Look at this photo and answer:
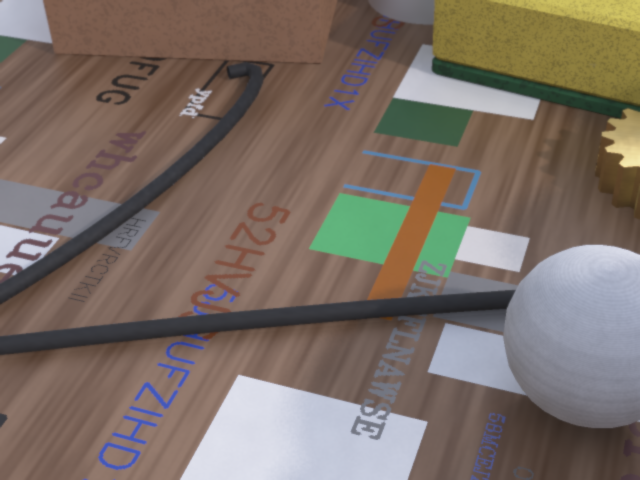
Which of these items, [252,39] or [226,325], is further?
[252,39]

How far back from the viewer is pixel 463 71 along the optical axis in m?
0.365

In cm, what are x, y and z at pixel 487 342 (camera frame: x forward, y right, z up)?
(26.7, 4.4, -2.7)

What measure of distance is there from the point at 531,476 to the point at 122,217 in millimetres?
145

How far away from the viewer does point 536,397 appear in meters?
0.231

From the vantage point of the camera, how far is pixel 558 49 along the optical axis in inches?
13.44

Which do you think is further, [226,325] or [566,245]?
[566,245]

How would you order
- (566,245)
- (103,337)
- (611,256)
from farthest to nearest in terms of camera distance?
(566,245)
(103,337)
(611,256)

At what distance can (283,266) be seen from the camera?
11.52 inches

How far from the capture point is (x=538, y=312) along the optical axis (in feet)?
0.738

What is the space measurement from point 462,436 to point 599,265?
2.10 inches

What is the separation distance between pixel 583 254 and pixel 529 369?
1.14 inches

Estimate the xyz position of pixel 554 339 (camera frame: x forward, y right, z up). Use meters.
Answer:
(0.221, 0.051, -0.022)

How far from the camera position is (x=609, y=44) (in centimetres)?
33.1

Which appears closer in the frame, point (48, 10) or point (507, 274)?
point (507, 274)

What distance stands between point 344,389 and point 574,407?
0.195 ft

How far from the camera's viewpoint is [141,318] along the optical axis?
278 millimetres

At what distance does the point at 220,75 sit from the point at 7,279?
12.8 cm

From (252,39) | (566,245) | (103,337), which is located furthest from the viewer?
(252,39)

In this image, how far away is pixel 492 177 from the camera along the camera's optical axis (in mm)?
323

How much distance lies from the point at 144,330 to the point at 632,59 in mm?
182

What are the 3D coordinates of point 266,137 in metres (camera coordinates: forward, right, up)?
(0.344, -0.018, 0.035)

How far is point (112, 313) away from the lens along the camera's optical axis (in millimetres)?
280
